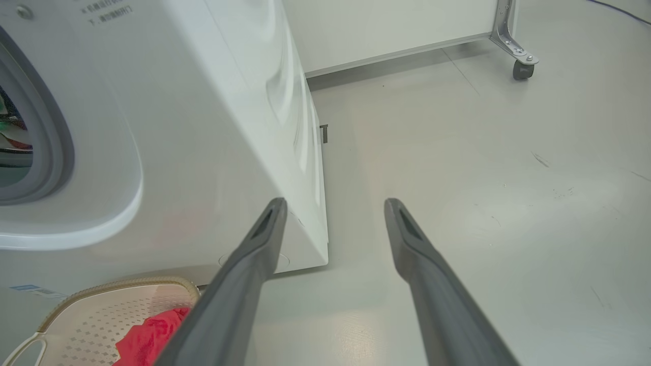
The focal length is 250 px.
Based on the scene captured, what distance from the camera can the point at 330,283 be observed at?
44.3cm

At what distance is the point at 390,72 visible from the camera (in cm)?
84.2

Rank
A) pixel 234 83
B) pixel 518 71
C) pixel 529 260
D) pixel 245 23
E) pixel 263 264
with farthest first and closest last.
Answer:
pixel 518 71 > pixel 529 260 > pixel 245 23 > pixel 234 83 > pixel 263 264

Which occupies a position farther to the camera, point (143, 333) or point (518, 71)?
point (518, 71)

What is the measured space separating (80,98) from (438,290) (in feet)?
0.928

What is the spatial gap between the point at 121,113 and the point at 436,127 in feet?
2.062

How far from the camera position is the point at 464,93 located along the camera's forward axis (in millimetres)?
679

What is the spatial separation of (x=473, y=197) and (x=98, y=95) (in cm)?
55.1

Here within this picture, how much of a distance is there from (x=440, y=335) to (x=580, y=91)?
0.843m

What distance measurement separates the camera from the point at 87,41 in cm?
14.9

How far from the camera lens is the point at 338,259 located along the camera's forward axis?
1.536ft

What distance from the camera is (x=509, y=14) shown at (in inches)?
26.60

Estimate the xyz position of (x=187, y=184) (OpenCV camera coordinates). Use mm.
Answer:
(-140, -18, 252)

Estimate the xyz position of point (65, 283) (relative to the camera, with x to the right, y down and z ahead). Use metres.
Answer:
(-0.452, 0.142, 0.415)

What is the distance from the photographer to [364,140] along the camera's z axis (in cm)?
66.1

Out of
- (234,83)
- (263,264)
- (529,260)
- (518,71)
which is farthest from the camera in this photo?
(518,71)

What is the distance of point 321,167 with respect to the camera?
0.601 metres

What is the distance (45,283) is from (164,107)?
48.5 centimetres

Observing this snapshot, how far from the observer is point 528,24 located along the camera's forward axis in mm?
827

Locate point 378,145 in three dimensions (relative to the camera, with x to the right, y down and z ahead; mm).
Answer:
(138, -147, 638)

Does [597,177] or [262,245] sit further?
[597,177]

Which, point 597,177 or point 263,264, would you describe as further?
point 597,177

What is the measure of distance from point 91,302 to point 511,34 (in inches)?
46.39
